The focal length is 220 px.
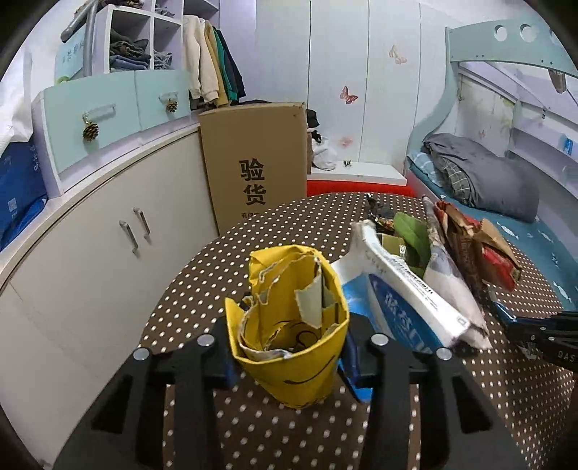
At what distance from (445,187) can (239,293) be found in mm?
1339

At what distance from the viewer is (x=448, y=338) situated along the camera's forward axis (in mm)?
81

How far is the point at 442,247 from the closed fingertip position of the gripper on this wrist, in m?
0.12

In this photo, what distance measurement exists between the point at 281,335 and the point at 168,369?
6.2 centimetres

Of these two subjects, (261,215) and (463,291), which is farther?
(261,215)

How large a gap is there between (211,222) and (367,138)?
120.4 centimetres

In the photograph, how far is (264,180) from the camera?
936 millimetres

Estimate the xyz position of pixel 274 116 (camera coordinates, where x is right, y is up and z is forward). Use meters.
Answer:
(-0.062, 0.477, 0.755)

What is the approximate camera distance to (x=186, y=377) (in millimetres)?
54

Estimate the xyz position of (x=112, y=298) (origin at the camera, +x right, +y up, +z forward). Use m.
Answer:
(-0.460, -0.147, 0.421)

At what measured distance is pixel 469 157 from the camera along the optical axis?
936 millimetres

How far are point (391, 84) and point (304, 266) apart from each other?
1656 mm

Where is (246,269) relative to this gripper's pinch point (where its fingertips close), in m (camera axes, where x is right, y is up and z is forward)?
(-0.045, 0.006, 0.096)

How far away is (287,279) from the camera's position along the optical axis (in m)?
0.11

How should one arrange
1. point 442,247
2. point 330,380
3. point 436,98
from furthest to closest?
point 436,98, point 442,247, point 330,380

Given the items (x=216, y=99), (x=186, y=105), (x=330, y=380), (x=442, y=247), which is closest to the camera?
(x=330, y=380)

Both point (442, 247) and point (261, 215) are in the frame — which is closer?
point (442, 247)

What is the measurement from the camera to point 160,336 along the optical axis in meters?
0.16

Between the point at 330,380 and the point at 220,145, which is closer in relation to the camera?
the point at 330,380

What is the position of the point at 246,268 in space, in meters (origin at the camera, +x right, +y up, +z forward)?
(-0.046, -0.028, 0.229)

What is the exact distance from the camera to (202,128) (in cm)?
79.1

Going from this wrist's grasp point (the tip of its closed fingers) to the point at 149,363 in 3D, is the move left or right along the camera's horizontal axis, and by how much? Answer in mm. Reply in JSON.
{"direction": "left", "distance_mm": 49}

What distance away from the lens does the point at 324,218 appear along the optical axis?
0.30 meters

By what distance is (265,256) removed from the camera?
0.12 meters

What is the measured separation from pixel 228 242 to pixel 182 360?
0.21 m

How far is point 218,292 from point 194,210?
770mm

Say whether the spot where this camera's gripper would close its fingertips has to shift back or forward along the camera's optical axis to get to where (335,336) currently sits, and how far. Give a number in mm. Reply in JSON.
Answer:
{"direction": "back", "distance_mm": 60}
